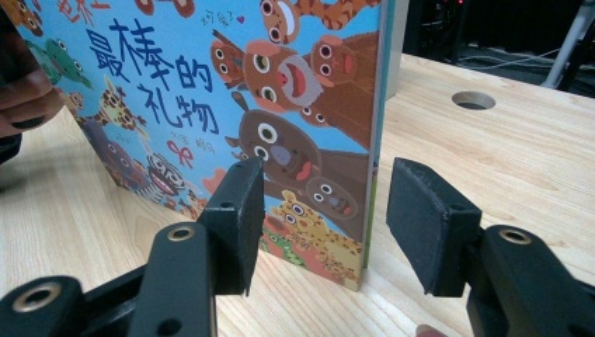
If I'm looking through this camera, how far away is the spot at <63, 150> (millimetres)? 387 mm
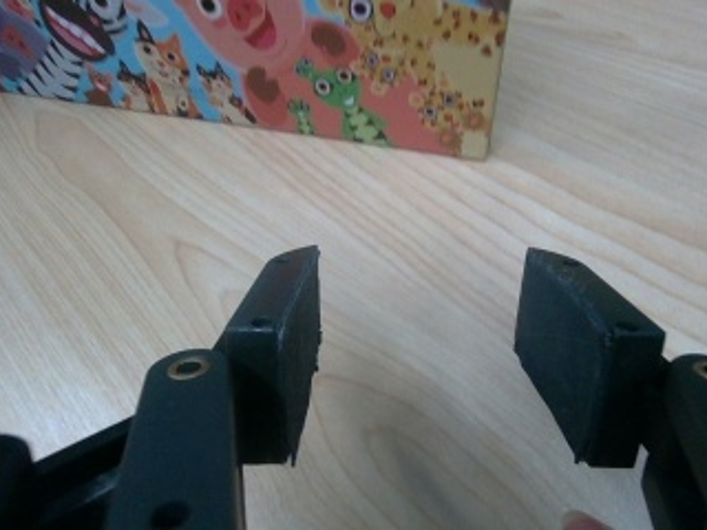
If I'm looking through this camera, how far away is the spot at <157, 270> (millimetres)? 172 mm
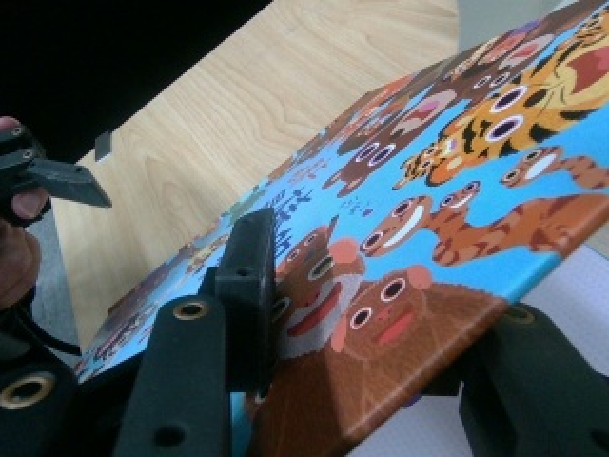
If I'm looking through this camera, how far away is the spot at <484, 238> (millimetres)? 66 mm
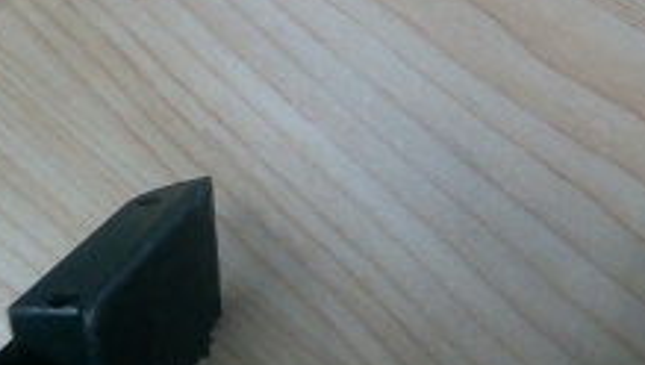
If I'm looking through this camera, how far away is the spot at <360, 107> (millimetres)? 122 mm
